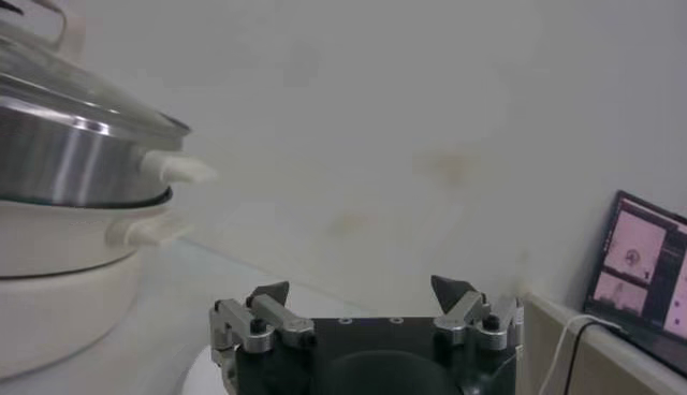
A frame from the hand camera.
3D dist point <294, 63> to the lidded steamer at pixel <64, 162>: 47.4 cm
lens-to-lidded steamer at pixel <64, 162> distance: 23.6 cm
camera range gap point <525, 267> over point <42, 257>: 46.5 cm
